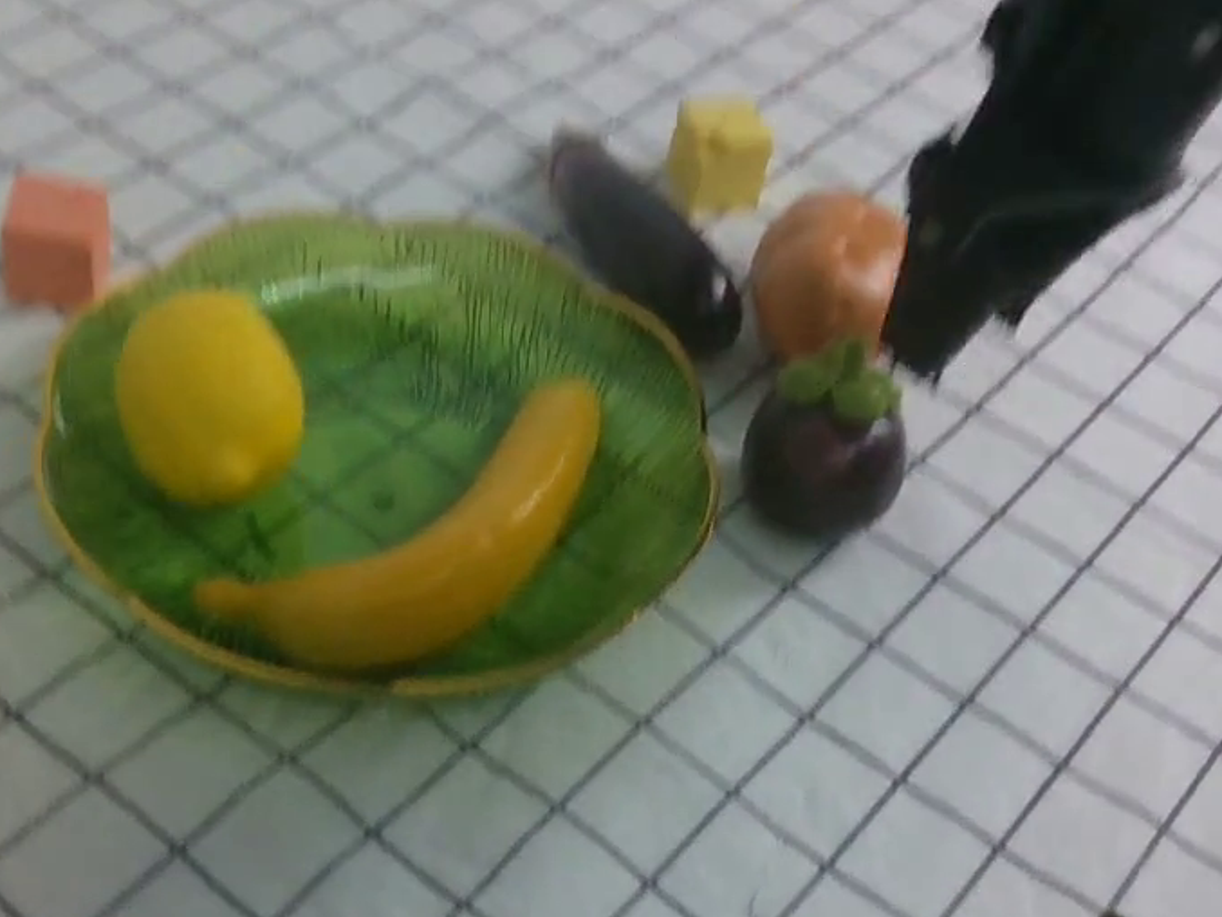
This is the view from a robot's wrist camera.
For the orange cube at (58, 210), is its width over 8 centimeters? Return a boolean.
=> false
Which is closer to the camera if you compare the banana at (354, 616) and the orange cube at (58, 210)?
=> I'd say the banana.
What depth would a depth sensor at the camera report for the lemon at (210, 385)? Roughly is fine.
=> Roughly 57 centimeters.
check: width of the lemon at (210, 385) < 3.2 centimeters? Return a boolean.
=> false
